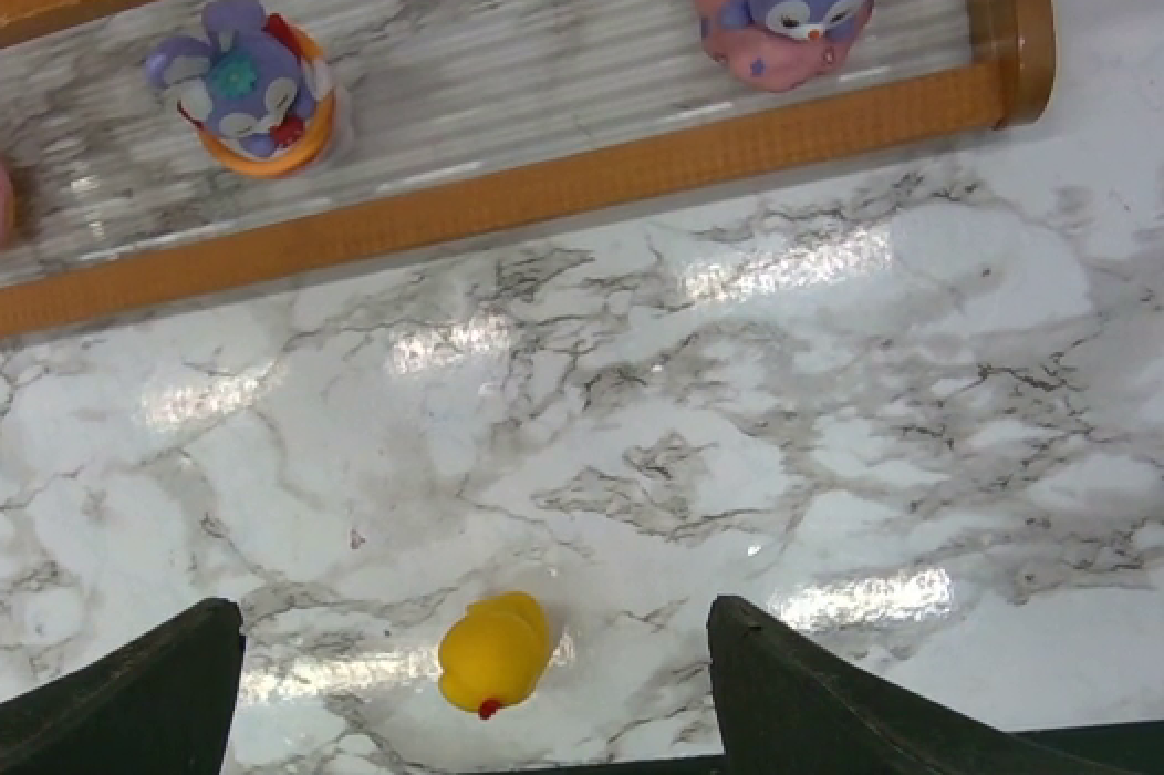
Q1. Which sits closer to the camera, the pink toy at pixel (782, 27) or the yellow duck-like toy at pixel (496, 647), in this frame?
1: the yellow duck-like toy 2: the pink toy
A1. 2

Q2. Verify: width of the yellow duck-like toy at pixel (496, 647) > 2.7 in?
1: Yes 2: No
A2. 2

